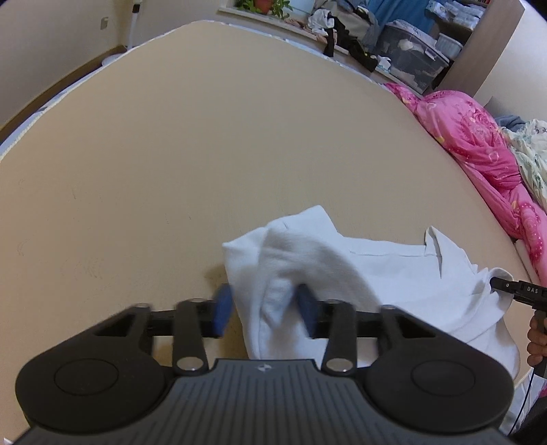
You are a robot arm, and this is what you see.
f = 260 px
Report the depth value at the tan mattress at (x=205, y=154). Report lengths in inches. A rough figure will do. About 12 inches.
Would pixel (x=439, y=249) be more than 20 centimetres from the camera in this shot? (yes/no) Yes.
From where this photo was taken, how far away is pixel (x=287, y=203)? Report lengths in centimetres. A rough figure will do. About 31 centimetres.
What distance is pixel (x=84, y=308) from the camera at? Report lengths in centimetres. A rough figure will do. About 15 centimetres.
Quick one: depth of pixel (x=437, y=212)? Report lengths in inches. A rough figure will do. About 19 inches.
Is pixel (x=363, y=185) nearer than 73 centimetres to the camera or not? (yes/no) Yes.
